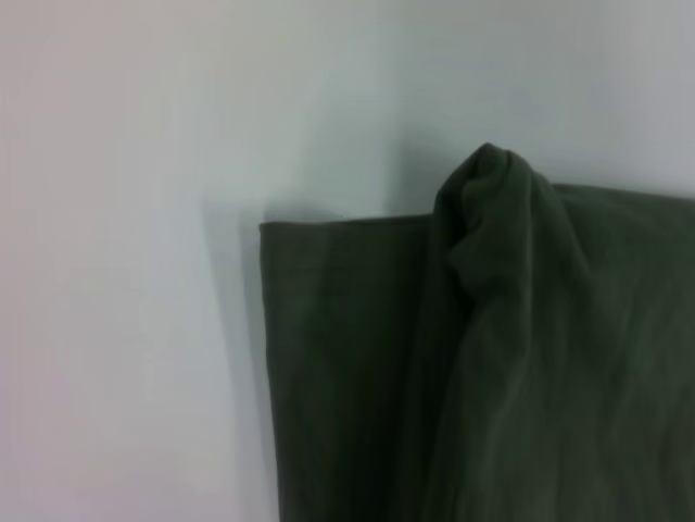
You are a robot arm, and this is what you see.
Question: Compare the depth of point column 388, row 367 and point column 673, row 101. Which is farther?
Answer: point column 673, row 101

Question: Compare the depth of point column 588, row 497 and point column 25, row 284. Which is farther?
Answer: point column 588, row 497

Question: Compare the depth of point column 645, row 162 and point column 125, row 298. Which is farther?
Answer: point column 645, row 162

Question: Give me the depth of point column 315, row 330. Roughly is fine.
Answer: 189 mm

